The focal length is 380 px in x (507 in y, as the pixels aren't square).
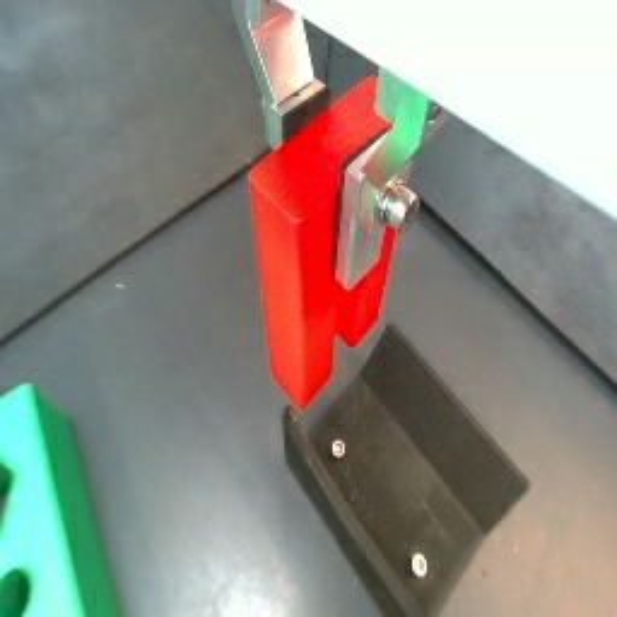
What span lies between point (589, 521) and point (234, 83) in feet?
1.34

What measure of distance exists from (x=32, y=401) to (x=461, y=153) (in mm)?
378

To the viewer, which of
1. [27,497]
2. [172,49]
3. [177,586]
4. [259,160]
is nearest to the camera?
[27,497]

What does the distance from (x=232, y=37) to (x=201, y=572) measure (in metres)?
0.36

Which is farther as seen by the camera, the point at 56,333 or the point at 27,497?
the point at 56,333

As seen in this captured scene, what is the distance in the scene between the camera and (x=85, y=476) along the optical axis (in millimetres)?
273

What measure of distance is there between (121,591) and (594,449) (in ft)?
1.13

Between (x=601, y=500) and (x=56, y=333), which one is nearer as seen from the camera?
(x=601, y=500)

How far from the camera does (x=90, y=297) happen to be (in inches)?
13.22

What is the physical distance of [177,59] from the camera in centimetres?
35.1

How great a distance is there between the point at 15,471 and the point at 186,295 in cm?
15.6

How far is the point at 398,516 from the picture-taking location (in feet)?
0.84

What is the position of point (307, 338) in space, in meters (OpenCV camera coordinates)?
(0.003, 0.009, 0.162)

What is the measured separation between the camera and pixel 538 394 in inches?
11.81

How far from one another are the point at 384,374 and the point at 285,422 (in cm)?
10.1

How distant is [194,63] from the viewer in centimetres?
35.8

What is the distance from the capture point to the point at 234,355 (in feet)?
1.03

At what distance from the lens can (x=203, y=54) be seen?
14.24 inches

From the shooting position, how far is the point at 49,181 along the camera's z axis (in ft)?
1.03

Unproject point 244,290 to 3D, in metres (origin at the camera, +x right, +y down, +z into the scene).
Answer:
(-0.051, -0.014, 0.340)

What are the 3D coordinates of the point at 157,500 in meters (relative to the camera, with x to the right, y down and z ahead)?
(-0.102, 0.101, 0.267)

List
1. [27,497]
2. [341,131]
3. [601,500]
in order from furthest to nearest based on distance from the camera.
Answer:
[601,500]
[27,497]
[341,131]

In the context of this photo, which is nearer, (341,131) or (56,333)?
(341,131)
